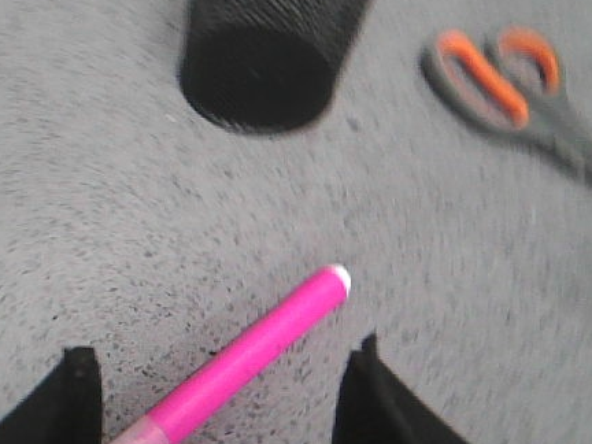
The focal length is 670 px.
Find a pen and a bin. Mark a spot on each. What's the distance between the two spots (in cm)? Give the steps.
Pen: at (239, 377), depth ~ 24.7 cm
Bin: at (285, 4), depth ~ 26.0 cm
Offset across the image ~ 14.1 cm
Depth offset = 26.0 - 24.7 = 1.3 cm
Total distance = sqrt(offset across the image**2 + depth offset**2) = sqrt(14.1**2 + 1.3**2) = 14.2 cm
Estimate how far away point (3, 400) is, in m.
0.245
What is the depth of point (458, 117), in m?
0.348
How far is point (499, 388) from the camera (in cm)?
26.6
